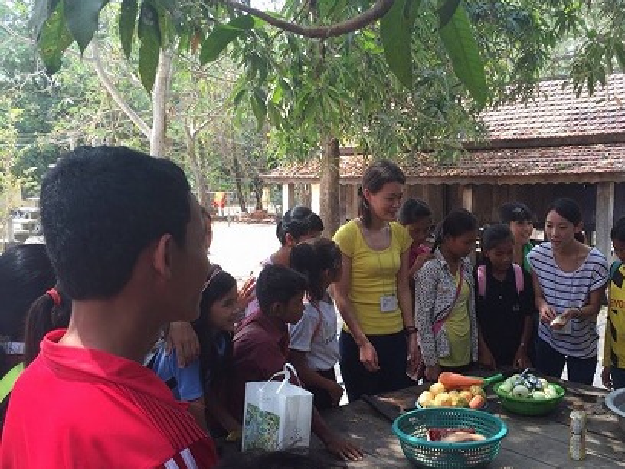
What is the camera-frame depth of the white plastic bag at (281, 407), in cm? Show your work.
Opposite edges: (286, 363), (286, 449)
True size across the view ≈ 26.1 cm
Size in pixels = 449 − 363 = 86 px
Focal length ≈ 650 px
Depth = focal length × true size ÷ size in pixels = 650 × 26.1 ÷ 86 = 197.3 cm
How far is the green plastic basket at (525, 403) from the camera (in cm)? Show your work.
Opposite edges: (494, 392), (564, 391)
True size across the view ≈ 30.2 cm
Size in pixels = √((564 − 494)² + (392 − 391)²) = 70 px
Depth = focal length × true size ÷ size in pixels = 650 × 30.2 ÷ 70 = 280.4 cm
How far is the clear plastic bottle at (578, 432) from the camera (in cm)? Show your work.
Opposite edges: (578, 404), (577, 460)
True size across the view ≈ 20.3 cm
Size in pixels = √((578 − 577)² + (460 − 404)²) = 56 px
Depth = focal length × true size ÷ size in pixels = 650 × 20.3 ÷ 56 = 235.6 cm
